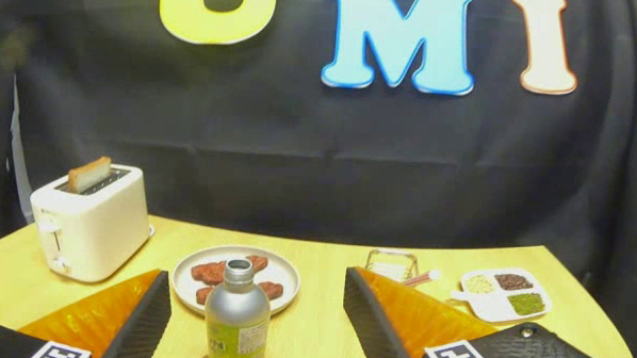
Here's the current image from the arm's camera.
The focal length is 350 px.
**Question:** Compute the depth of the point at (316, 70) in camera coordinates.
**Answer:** 26.7 inches

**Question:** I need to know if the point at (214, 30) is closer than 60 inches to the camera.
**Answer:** yes

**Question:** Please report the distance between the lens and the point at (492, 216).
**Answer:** 28.9 inches

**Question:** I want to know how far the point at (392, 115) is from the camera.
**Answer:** 27.2 inches

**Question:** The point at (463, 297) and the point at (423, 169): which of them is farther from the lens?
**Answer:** the point at (423, 169)

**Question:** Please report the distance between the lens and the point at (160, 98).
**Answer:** 28.6 inches

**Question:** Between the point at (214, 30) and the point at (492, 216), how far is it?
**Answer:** 31.1 inches

